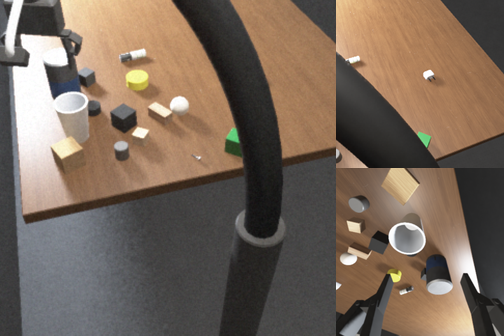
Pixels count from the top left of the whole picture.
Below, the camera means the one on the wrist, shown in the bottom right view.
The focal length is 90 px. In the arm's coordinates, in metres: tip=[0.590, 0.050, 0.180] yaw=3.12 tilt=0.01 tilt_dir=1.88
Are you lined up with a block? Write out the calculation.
Block: pixel (400, 182)
Going straight down, the gripper lands at: (425, 226)
Offset right in the image ≈ -0.044 m
Offset up in the image ≈ 0.101 m
Image right, in the arm's axes = (cos(yaw), sin(yaw)) = (cos(3.12), sin(3.12)) = (-1.000, 0.022)
Image up, in the arm's axes = (-sin(yaw), cos(yaw)) = (-0.022, -1.000)
Move = offset right · image right + offset up · image up = -0.044 · (-1.000, 0.022) + 0.101 · (-0.022, -1.000) = (0.042, -0.102) m
Target = tip + move = (0.590, 0.050) + (0.042, -0.102) = (0.632, -0.052) m
Distance to move = √(0.042² + (-0.102)²) = 0.110 m
Lined up (within 0.02 m)? 0.110 ≥ 0.02, so no
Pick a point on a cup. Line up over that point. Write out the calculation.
Cup: pixel (408, 234)
Going straight down, the gripper lands at: (425, 226)
Offset right in the image ≈ -0.047 m
Offset up in the image ≈ -0.010 m
Image right, in the arm's axes = (cos(yaw), sin(yaw)) = (cos(3.12), sin(3.12)) = (-1.000, 0.022)
Image up, in the arm's axes = (-sin(yaw), cos(yaw)) = (-0.022, -1.000)
Move = offset right · image right + offset up · image up = -0.047 · (-1.000, 0.022) + (-0.010) · (-0.022, -1.000) = (0.047, 0.009) m
Target = tip + move = (0.590, 0.050) + (0.047, 0.009) = (0.637, 0.059) m
Distance to move = √(0.047² + 0.009²) = 0.048 m
Lined up already (within 0.02 m)? 0.048 ≥ 0.02, so no
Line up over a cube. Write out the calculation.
Cube: pixel (356, 224)
Going straight down, the gripper lands at: (425, 226)
Offset right in the image ≈ -0.171 m
Offset up in the image ≈ 0.017 m
Image right, in the arm's axes = (cos(yaw), sin(yaw)) = (cos(3.12), sin(3.12)) = (-1.000, 0.022)
Image up, in the arm's axes = (-sin(yaw), cos(yaw)) = (-0.022, -1.000)
Move = offset right · image right + offset up · image up = -0.171 · (-1.000, 0.022) + 0.017 · (-0.022, -1.000) = (0.171, -0.021) m
Target = tip + move = (0.590, 0.050) + (0.171, -0.021) = (0.761, 0.029) m
Distance to move = √(0.171² + (-0.021)²) = 0.172 m
Lined up already (within 0.02 m)? 0.172 ≥ 0.02, so no
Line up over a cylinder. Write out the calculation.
Cylinder: pixel (359, 203)
Going straight down, the gripper lands at: (425, 226)
Offset right in the image ≈ -0.140 m
Offset up in the image ≈ 0.066 m
Image right, in the arm's axes = (cos(yaw), sin(yaw)) = (cos(3.12), sin(3.12)) = (-1.000, 0.022)
Image up, in the arm's axes = (-sin(yaw), cos(yaw)) = (-0.022, -1.000)
Move = offset right · image right + offset up · image up = -0.140 · (-1.000, 0.022) + 0.066 · (-0.022, -1.000) = (0.139, -0.069) m
Target = tip + move = (0.590, 0.050) + (0.139, -0.069) = (0.729, -0.019) m
Distance to move = √(0.139² + (-0.069)²) = 0.155 m
Lined up already (within 0.02 m)? 0.155 ≥ 0.02, so no
